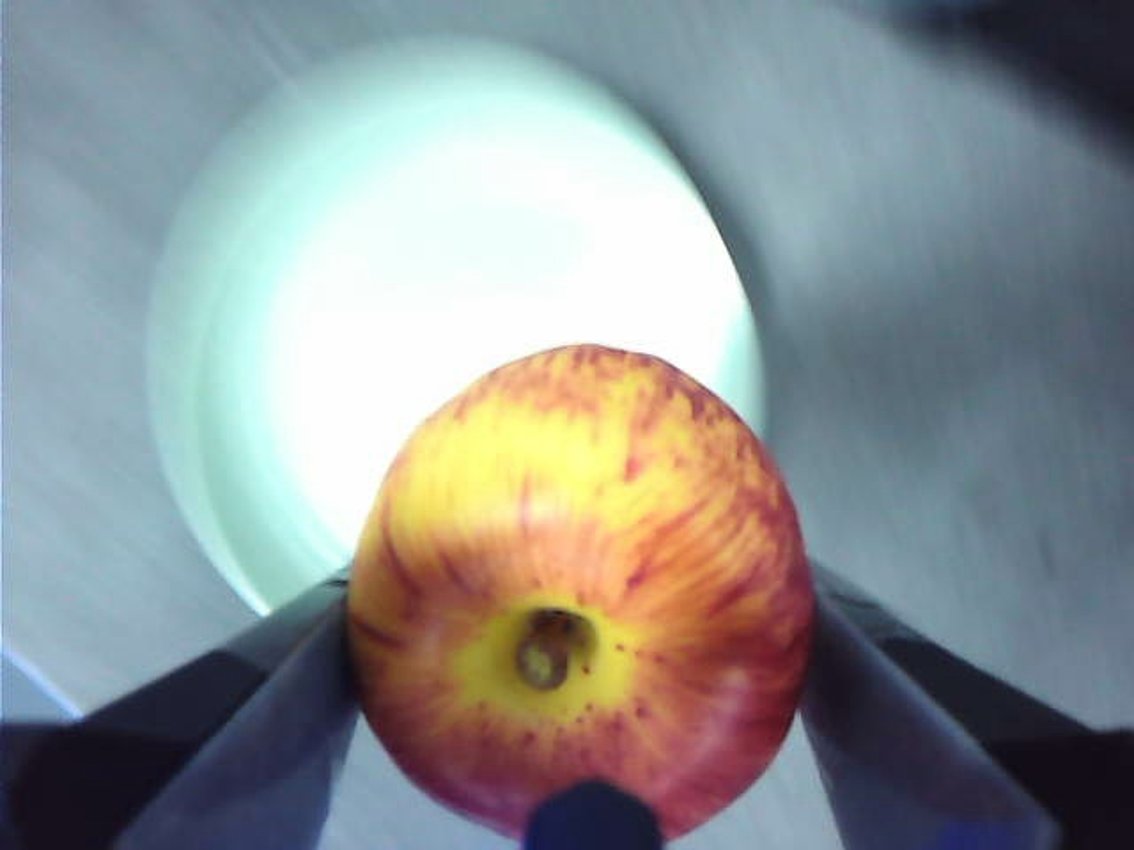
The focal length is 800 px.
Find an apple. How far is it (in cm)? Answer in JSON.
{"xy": [580, 597], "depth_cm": 10.8}
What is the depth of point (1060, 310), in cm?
26.2
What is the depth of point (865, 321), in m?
0.272
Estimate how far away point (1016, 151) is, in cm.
26.5
